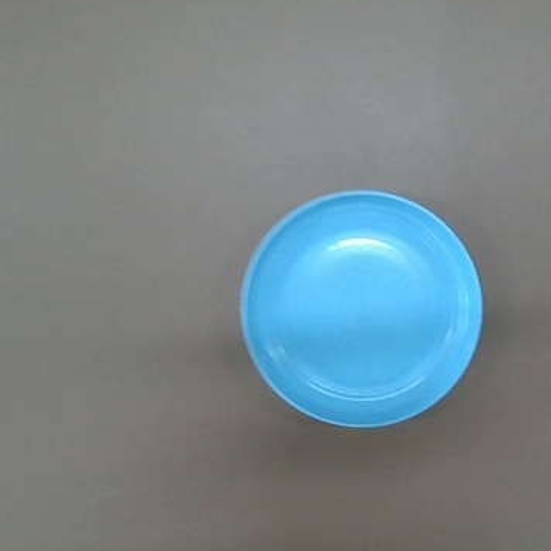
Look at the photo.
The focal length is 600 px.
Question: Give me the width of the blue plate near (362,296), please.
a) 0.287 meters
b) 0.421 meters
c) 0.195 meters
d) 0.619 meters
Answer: c

